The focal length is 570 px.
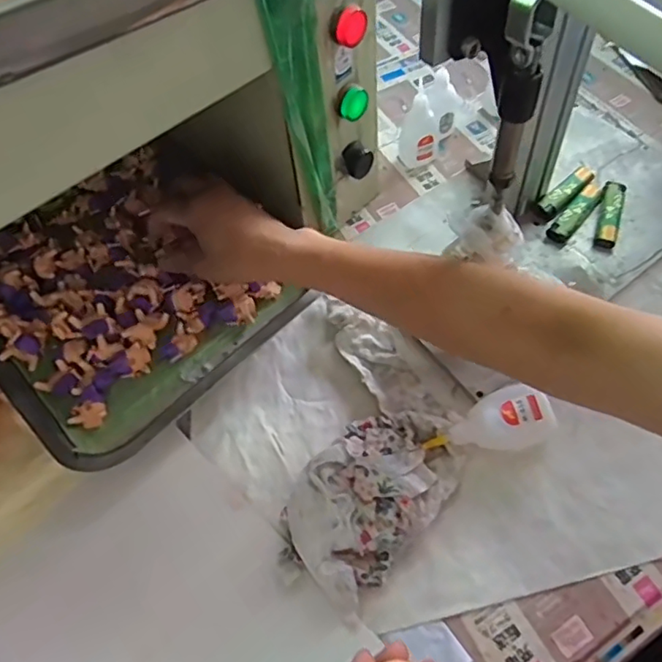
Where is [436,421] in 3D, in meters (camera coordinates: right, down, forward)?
(0.084, 0.069, 0.448)

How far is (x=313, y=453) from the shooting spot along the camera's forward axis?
0.458m

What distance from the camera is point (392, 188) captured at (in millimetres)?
595

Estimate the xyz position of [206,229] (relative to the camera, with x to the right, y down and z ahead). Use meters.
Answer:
(-0.096, -0.082, 0.451)

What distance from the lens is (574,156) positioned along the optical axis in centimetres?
57.7

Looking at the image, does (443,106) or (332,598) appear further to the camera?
(443,106)

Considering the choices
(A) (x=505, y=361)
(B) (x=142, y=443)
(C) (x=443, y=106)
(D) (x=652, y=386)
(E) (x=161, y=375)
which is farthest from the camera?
(C) (x=443, y=106)

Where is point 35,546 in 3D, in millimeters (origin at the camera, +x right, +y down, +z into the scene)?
(-207, 150, 438)

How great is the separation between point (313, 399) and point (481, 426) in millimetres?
137

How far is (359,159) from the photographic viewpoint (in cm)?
50.7

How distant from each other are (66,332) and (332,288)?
226mm

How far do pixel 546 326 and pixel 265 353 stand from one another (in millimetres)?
252

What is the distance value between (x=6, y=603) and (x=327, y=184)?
0.389 meters

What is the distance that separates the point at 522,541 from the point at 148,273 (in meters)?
0.369

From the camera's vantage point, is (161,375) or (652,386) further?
(161,375)

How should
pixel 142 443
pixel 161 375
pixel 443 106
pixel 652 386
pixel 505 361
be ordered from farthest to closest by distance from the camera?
pixel 443 106
pixel 161 375
pixel 142 443
pixel 505 361
pixel 652 386

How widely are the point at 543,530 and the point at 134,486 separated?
12.02 inches

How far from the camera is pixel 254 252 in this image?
1.425ft

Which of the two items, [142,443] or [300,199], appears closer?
[142,443]

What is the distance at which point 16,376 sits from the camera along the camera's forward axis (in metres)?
0.475

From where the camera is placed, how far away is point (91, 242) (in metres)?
0.545

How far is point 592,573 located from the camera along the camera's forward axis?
399 millimetres

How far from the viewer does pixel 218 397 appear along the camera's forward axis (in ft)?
1.605
